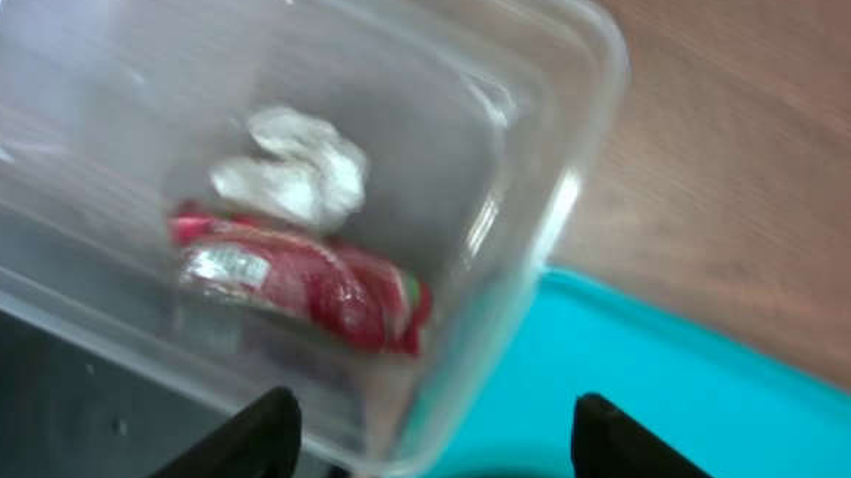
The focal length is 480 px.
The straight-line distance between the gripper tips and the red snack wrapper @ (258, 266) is 6 inches.
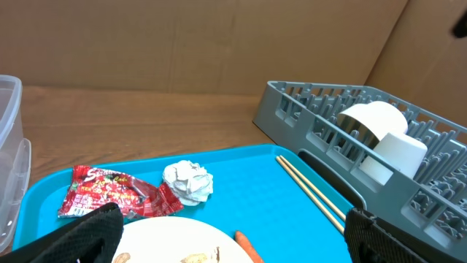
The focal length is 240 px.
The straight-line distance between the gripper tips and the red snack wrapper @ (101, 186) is 10 inches.
